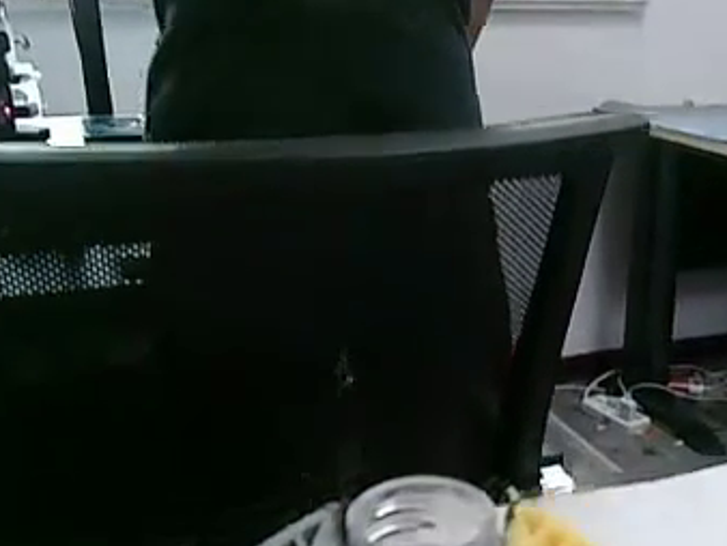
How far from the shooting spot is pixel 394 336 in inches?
19.81

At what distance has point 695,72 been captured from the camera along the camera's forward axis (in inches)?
92.50

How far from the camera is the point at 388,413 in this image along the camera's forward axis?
51.7 cm

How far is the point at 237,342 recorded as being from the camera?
0.488 metres

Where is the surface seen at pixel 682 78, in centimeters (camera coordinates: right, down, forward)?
(77.1, -47.0, 234.4)

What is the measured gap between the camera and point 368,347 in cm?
50.3

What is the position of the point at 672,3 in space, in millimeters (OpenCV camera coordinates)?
(721, -630, 2280)

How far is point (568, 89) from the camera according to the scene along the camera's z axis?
7.445 ft

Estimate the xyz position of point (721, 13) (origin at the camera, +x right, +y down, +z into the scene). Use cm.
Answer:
(85.4, -61.8, 232.1)

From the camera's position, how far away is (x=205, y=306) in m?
0.477

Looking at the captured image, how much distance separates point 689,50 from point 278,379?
2090mm

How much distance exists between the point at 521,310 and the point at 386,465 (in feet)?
0.375

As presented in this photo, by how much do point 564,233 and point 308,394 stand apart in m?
0.161

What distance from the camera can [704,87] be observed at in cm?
236.9

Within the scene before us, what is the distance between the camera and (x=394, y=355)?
50.8cm

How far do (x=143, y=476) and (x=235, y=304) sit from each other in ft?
0.340
